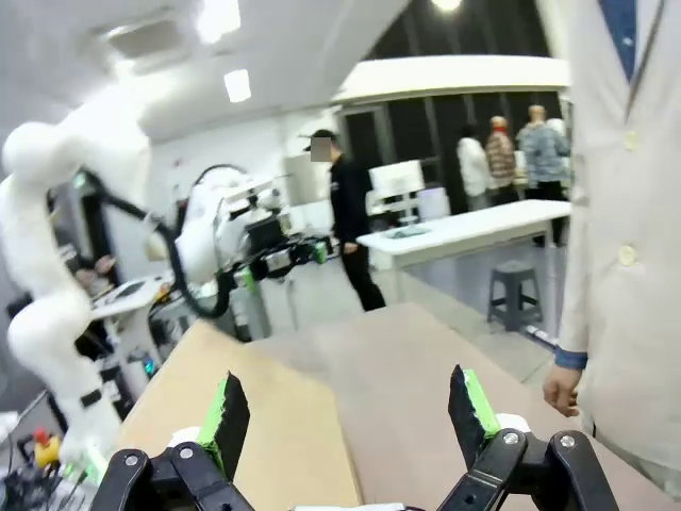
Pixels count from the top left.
Which is closer to where the photo was taken from, the surface at column 483, row 93 or the surface at column 51, row 424? Answer in a sentence. Pretty sure it's the surface at column 51, row 424.
The surface at column 289, row 91 vs the surface at column 477, row 40: is the first one farther from the camera? Answer yes or no. No.
The surface at column 369, row 35 closer than 2 meters to the lens? Answer yes or no. No.
